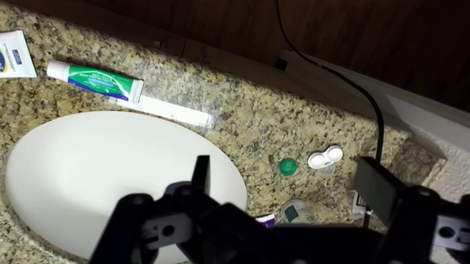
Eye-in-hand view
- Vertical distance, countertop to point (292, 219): 3.7 centimeters.
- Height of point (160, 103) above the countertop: 0.0 centimeters.
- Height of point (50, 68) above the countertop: 1.8 centimeters.
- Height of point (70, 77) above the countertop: 2.3 centimeters.
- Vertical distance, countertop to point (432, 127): 3.0 centimeters.
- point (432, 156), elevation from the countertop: 5.8 centimeters.
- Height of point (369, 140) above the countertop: 0.0 centimeters.
